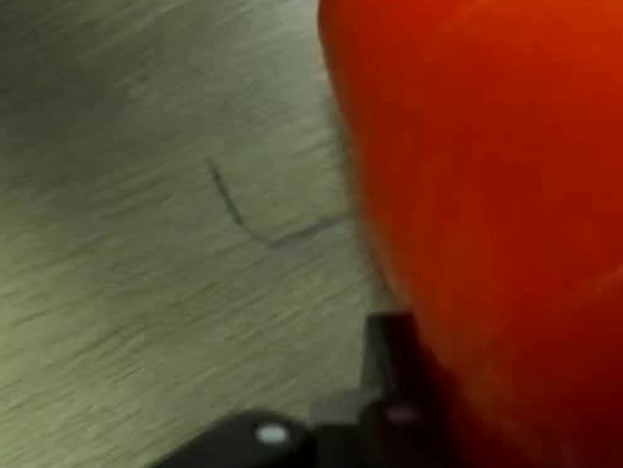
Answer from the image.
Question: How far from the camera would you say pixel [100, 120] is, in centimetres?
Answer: Approximately 22.8 centimetres.

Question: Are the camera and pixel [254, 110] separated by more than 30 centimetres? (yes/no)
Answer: No.

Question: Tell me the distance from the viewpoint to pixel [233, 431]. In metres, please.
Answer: Approximately 0.119 metres.

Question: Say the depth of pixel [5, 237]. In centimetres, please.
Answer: Approximately 23.1 centimetres.

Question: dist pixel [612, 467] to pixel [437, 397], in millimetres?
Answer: Approximately 35 millimetres.

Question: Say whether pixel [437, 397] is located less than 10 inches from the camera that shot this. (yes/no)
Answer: Yes.

